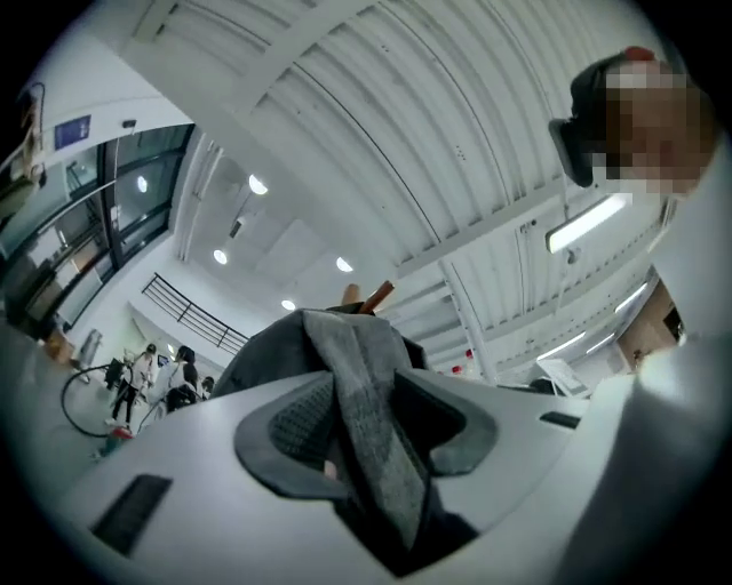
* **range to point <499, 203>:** 48.9 in
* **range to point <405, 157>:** 42.7 in
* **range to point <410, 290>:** 78.5 in
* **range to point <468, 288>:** 79.6 in
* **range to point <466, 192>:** 48.1 in
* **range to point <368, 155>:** 43.3 in
